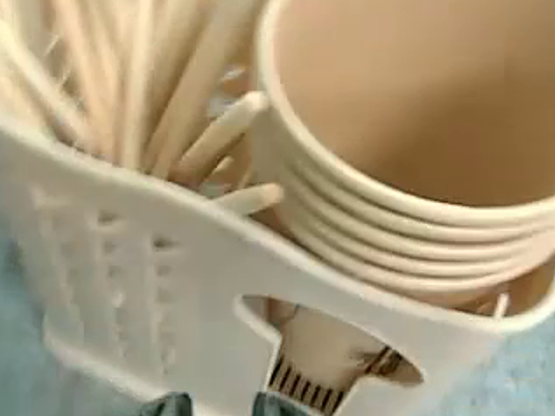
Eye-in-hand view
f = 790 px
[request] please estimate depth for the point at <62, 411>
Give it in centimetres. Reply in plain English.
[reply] Close to 29.1 cm.
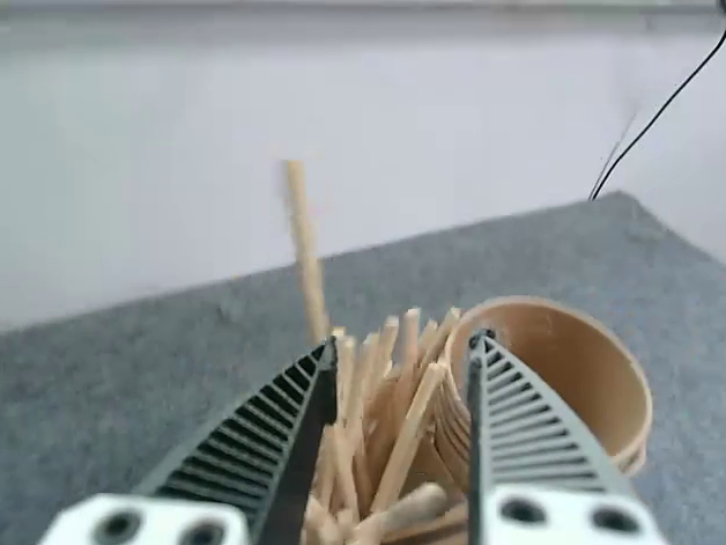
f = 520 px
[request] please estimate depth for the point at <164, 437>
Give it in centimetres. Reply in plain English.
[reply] Close to 36.9 cm.
